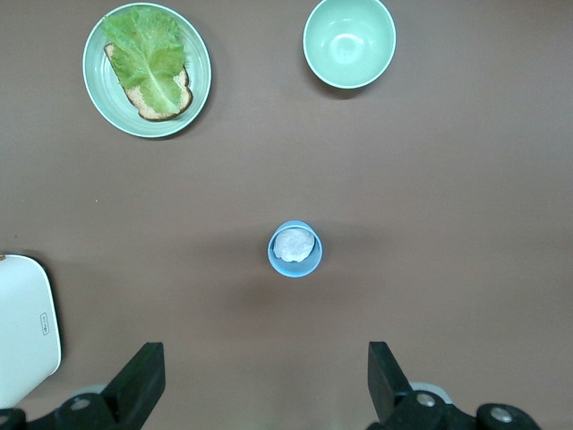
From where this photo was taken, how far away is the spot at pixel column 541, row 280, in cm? Around 61.9 cm.
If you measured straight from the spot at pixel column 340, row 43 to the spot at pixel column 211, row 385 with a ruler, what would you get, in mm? They're about 644 mm apart.
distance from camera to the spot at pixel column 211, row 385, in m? 0.656 m from the camera.
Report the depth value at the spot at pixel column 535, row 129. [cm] It's about 57.4 cm away.
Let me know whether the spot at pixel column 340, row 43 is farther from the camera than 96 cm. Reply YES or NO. NO
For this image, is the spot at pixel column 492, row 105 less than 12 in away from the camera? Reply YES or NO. NO
